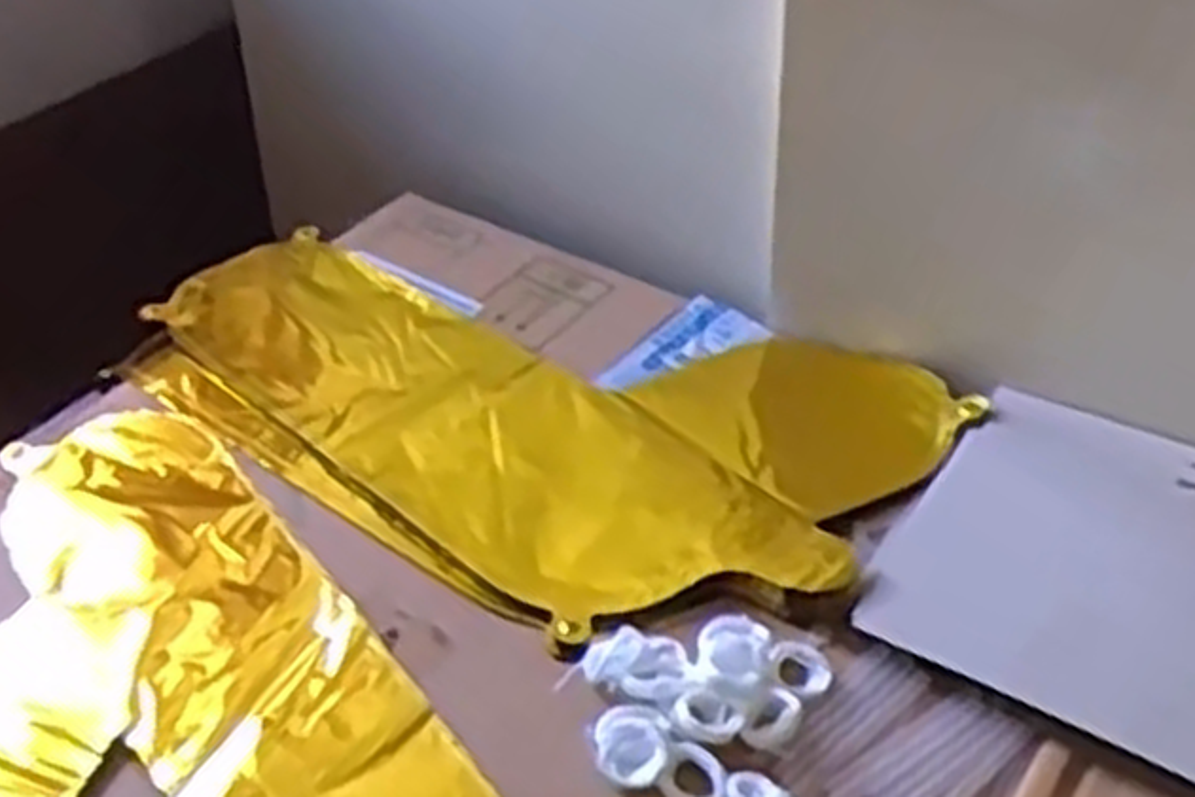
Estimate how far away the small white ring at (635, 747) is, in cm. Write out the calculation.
Opposite edges: (631, 704), (632, 789)
Real span: about 3.2 cm
Span in pixels = sqrt((632 - 631)^2 + (789 - 704)^2) = 85 px
Focal length: about 1420 px
Depth = focal length * real span / span in pixels = 1420 * 3.2 / 85 = 53.5 cm
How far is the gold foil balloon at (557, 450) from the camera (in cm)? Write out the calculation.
Opposite edges: (146, 307), (930, 478)
Real span: about 41.1 cm
Span in pixels = sqrt((930 - 146)^2 + (478 - 307)^2) = 802 px
Depth = focal length * real span / span in pixels = 1420 * 41.1 / 802 = 72.8 cm
